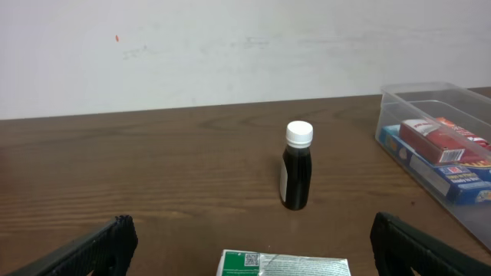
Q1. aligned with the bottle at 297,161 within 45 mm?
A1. no

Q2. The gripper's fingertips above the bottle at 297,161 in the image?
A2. no

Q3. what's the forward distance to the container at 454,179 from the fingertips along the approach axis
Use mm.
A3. roughly 176 mm

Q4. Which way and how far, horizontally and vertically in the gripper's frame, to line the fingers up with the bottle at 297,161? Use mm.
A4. 58 mm right, then 79 mm down

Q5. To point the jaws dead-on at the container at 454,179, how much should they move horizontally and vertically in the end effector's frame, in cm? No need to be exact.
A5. 25 cm right, then 10 cm down

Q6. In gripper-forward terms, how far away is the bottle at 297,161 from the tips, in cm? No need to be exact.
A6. roughly 18 cm

